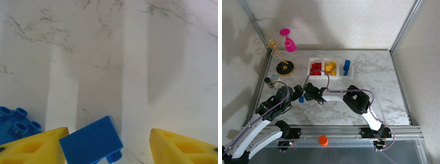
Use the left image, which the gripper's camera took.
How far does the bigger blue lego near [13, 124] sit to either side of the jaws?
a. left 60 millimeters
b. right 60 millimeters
a. left 60 millimeters

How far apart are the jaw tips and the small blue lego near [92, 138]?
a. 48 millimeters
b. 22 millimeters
b. 22 millimeters

